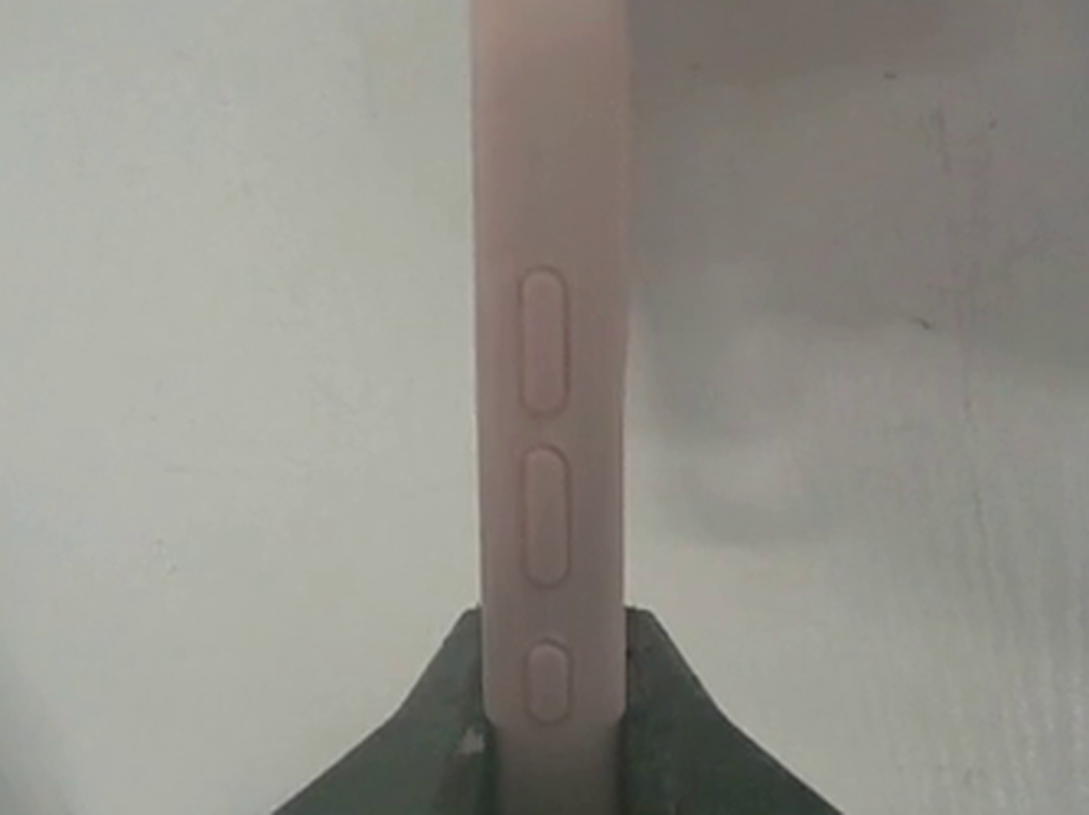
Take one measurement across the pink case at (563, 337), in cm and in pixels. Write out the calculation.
Actual size ~ 1.2 cm
Edges: (476, 339), (623, 337)
Size in pixels = sqrt((623 - 476)**2 + (339 - 337)**2) = 147 px
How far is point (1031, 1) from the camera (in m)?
0.14
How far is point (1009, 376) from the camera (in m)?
0.17
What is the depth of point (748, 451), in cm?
19.9
